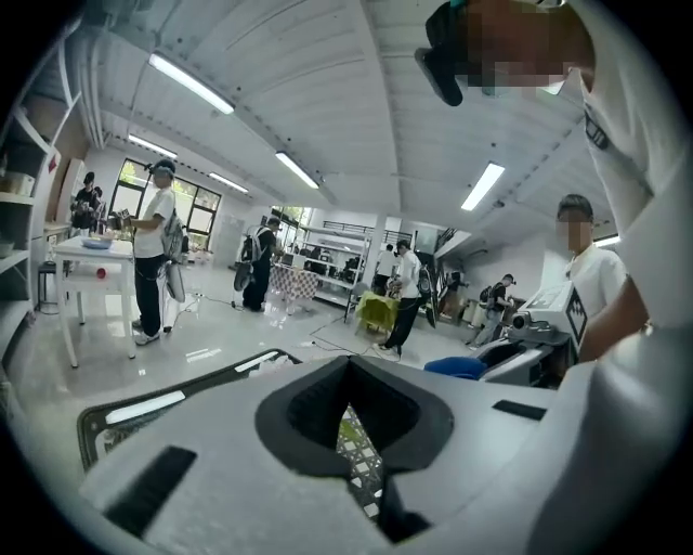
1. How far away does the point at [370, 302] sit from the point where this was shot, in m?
2.43 m
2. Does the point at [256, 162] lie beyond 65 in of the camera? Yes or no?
yes
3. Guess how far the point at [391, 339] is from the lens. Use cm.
212 cm
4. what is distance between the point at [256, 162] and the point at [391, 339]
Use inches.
171 in
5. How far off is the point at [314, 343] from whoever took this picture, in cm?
192 cm
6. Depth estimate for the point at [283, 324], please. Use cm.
218 cm
